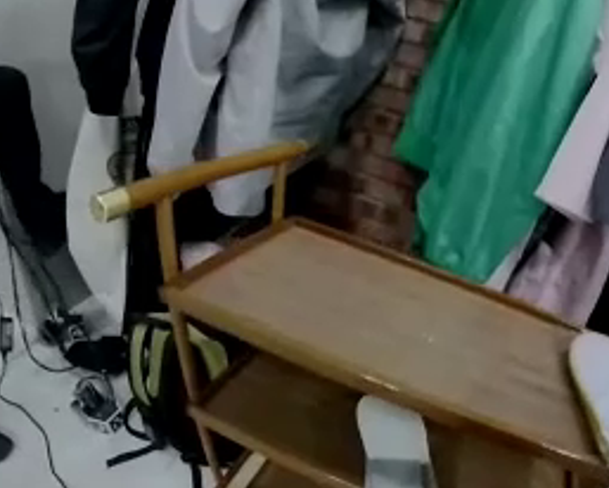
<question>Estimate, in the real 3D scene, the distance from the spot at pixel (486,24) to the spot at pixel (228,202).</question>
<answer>23.6 in</answer>
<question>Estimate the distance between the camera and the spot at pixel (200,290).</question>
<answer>18.4 in</answer>
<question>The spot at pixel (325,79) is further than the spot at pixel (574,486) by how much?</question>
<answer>16.0 in</answer>
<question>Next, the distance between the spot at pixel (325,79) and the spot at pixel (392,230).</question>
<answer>18.2 in</answer>
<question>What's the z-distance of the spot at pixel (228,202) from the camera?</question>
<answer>27.6 in</answer>
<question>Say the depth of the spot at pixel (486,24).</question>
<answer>25.2 in</answer>
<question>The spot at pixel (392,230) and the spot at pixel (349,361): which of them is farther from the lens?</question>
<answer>the spot at pixel (392,230)</answer>
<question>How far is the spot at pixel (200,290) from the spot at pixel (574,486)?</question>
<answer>25.4 in</answer>
